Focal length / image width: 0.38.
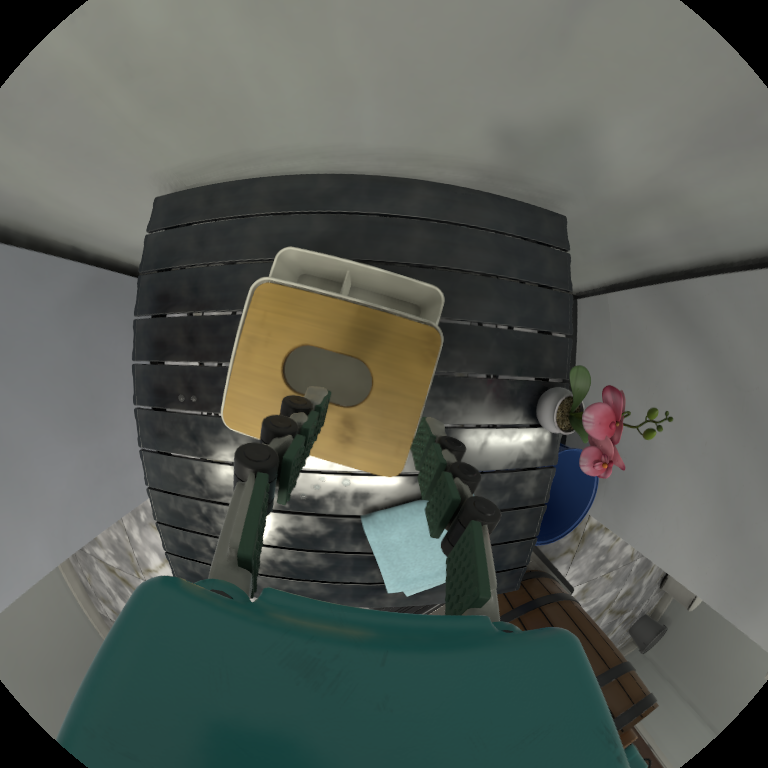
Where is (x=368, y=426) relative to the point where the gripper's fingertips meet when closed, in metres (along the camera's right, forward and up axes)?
(-0.004, 0.050, -0.002)

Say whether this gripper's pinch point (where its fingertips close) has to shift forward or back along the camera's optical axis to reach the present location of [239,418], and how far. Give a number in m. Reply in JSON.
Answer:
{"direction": "forward", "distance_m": 0.045}

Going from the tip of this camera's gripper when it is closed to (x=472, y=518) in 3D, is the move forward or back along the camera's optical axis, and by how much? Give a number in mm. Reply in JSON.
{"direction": "back", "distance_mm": 59}

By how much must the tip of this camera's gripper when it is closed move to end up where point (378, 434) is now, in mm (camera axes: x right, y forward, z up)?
(3, 51, -8)

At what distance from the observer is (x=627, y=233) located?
1.016 ft

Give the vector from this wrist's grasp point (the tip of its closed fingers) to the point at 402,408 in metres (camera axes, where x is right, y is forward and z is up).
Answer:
(0.019, 0.050, 0.010)

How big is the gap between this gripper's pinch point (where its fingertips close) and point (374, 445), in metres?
0.053

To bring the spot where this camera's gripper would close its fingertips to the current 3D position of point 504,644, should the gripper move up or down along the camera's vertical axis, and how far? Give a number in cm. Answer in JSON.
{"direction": "down", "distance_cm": 1.7}

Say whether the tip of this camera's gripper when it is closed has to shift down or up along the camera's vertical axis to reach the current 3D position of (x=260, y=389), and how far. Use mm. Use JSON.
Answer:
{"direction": "up", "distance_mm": 23}

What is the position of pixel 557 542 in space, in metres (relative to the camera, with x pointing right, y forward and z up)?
(0.653, 0.852, -0.597)

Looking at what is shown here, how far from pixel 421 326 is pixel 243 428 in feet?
0.478

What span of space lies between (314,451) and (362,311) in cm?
10.2

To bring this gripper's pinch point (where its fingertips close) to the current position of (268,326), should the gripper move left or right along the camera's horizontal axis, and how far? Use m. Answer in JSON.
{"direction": "left", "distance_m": 0.074}

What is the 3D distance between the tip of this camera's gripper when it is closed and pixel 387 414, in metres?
0.051

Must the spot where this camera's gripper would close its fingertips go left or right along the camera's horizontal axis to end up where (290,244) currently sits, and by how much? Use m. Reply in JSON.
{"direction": "left", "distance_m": 0.094}

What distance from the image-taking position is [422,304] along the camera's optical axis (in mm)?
282

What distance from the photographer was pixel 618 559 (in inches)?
36.29

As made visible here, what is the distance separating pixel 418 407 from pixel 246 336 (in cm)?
13.1

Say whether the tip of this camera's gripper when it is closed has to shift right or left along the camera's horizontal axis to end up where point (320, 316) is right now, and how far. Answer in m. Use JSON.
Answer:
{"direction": "left", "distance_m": 0.037}

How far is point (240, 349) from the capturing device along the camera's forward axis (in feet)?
0.623
